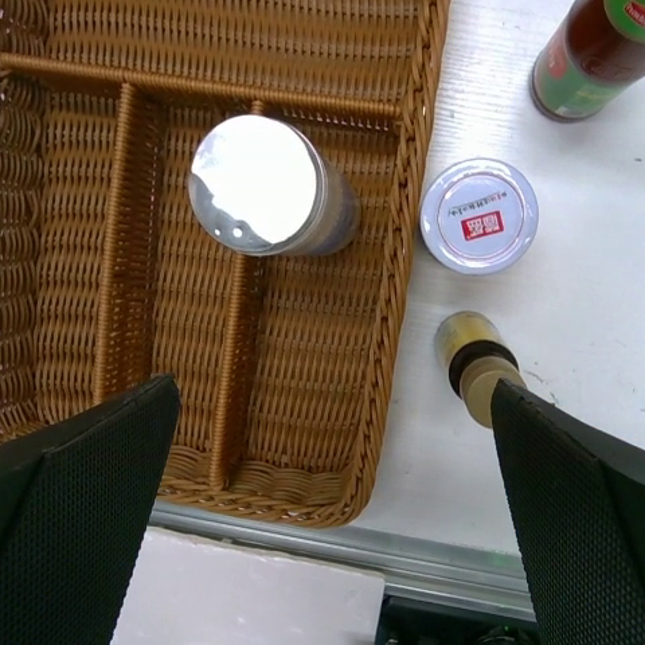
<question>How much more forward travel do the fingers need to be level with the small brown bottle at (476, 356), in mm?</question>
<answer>About 76 millimeters along the axis.</answer>
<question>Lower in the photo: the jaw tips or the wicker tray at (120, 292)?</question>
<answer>In the photo, the jaw tips appear lower than the wicker tray at (120, 292).</answer>
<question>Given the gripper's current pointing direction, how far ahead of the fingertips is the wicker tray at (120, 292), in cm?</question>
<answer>Around 16.0 centimeters forward.</answer>
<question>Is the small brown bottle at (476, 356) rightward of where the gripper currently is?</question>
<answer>Yep.</answer>
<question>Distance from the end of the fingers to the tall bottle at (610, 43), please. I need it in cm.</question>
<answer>Approximately 20.9 centimeters.</answer>
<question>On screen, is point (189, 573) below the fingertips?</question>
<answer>Yep.</answer>
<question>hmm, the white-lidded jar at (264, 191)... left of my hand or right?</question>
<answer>Confirmed: left.</answer>
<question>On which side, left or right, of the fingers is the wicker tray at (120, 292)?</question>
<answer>Left, that's it.</answer>
